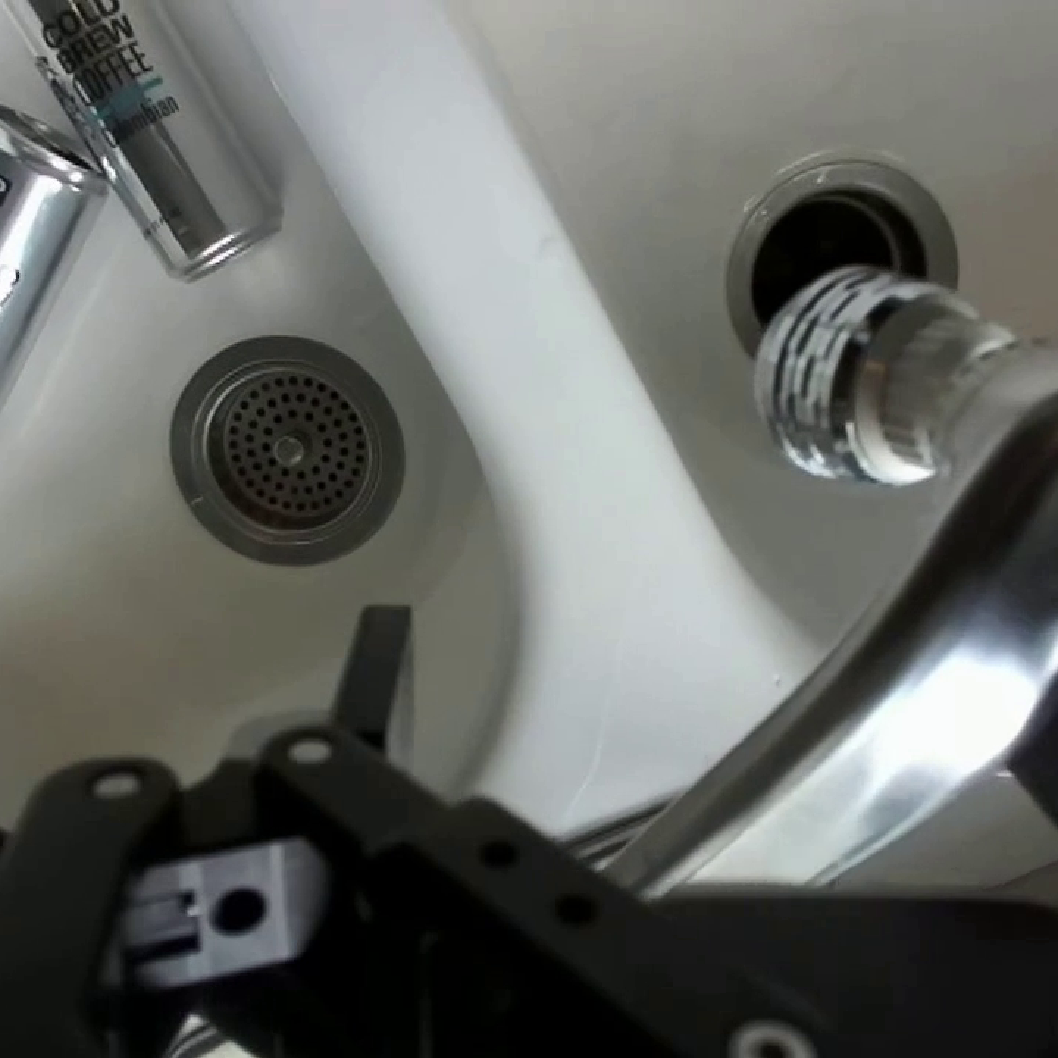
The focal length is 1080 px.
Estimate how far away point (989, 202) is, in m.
0.54
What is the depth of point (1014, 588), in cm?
15.6
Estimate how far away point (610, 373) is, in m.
0.31
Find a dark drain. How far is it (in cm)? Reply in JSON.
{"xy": [838, 243], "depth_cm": 55.1}
